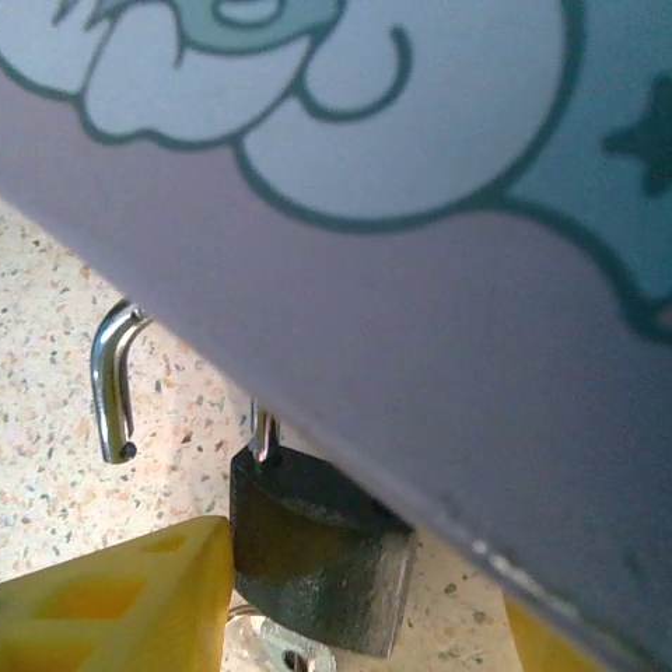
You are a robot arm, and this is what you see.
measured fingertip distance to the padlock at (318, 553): 1.2cm
